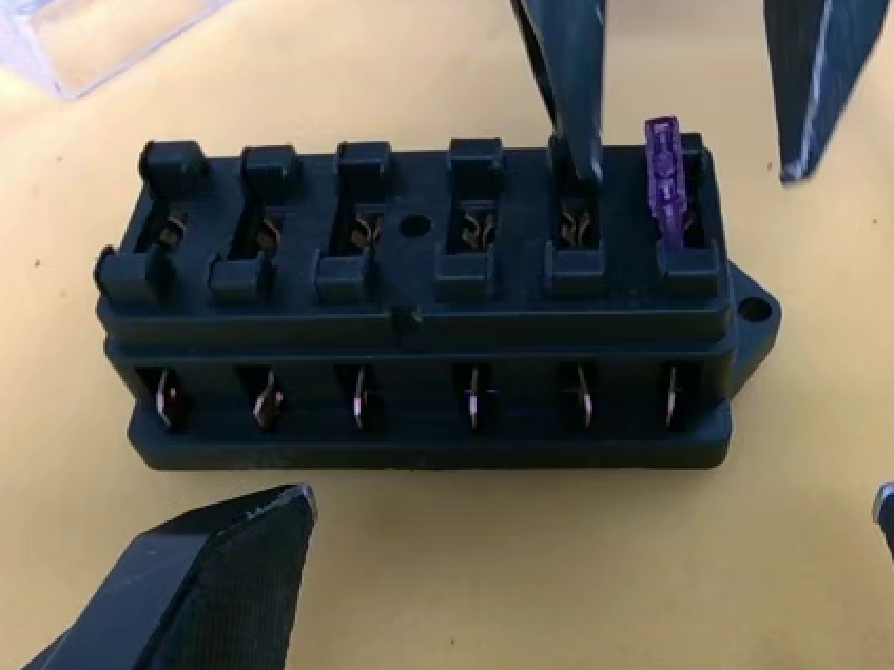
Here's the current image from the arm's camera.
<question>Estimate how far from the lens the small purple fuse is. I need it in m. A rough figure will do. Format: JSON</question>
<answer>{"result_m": 0.11}</answer>
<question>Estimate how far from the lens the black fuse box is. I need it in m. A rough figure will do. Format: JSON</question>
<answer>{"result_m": 0.11}</answer>
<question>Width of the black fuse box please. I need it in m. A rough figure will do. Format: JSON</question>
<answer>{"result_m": 0.05}</answer>
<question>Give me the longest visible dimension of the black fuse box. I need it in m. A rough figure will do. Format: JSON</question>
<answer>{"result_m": 0.10}</answer>
